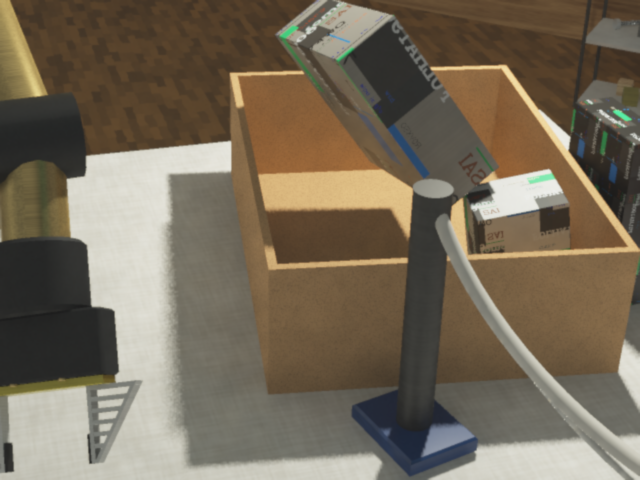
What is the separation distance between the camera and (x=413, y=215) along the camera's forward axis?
848mm

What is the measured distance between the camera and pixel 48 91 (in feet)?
10.793

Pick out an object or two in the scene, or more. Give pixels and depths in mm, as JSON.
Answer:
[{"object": "box", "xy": [517, 215], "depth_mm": 1015}]

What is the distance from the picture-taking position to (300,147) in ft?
4.341

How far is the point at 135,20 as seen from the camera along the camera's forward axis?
379.3 cm

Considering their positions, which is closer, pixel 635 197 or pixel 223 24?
pixel 635 197

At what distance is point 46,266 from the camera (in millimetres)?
758

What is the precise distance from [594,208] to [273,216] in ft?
1.144

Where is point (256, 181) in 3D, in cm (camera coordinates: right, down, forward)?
(-5.6, -5.1, 106.2)

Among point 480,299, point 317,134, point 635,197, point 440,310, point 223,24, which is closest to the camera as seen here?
point 480,299

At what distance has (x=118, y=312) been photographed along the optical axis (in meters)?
1.093

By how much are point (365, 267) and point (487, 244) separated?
136mm

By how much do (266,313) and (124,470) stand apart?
16.7 cm

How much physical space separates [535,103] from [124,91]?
1.122m

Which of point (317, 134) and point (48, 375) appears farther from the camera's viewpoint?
point (317, 134)

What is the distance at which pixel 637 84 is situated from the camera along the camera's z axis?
344.5 cm

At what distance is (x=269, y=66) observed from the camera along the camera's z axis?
3489 millimetres

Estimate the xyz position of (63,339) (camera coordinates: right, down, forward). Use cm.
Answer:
(-16.1, 6.3, 76.2)
